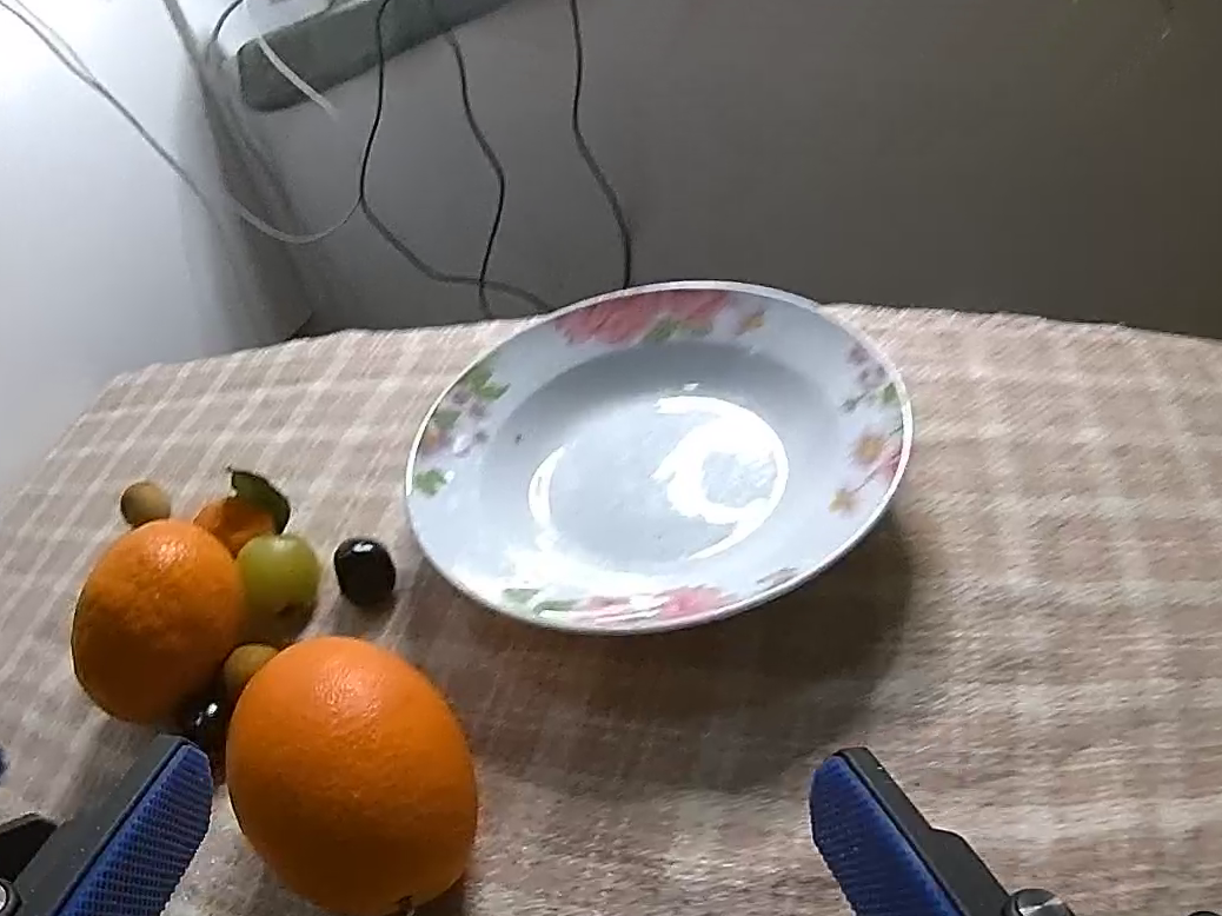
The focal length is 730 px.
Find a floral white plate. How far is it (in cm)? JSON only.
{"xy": [867, 412], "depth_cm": 22.2}
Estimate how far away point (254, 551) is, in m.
0.265
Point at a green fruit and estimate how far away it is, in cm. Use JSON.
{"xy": [280, 571], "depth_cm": 26.3}
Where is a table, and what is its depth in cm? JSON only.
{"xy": [1090, 624], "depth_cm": 17.1}
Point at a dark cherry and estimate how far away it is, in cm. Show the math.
Location: (366, 571)
Opposite edges: (365, 537), (365, 610)
Apparent size = 610 - 537 = 73 px
Real size ~ 2.7 cm
Depth = focal length * real size / apparent size = 730 * 2.7 / 73 = 27.0 cm
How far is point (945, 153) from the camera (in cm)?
43.9
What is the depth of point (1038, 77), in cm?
35.4
